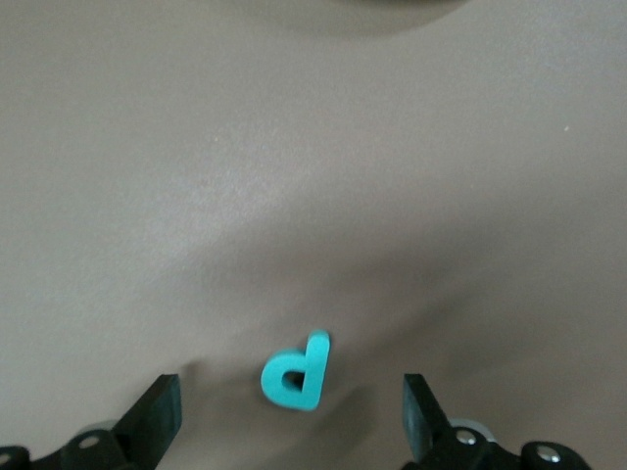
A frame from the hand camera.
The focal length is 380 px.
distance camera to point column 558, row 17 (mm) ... 166
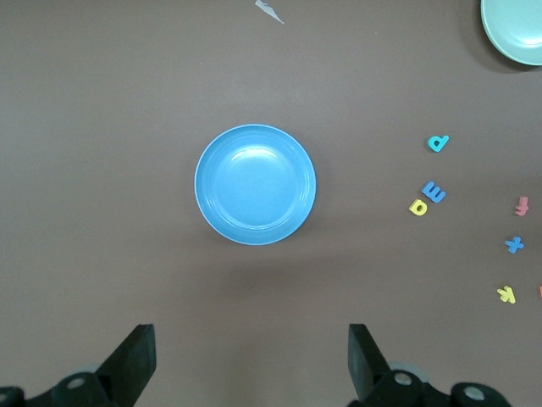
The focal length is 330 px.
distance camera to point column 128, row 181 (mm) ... 557
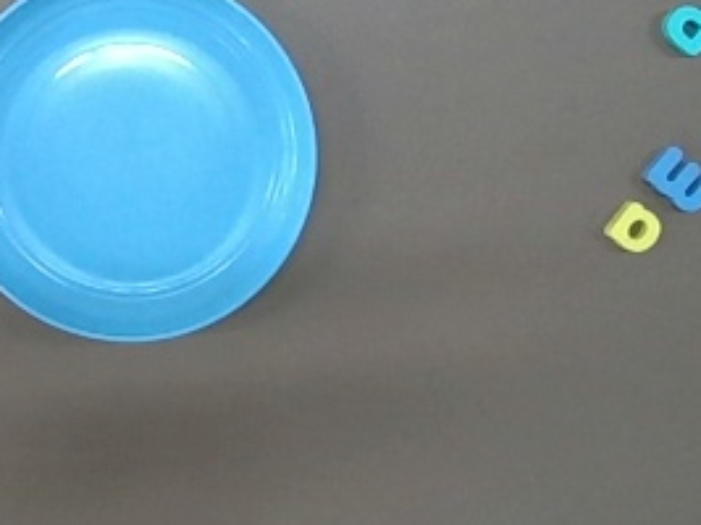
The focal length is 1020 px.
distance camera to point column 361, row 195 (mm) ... 572
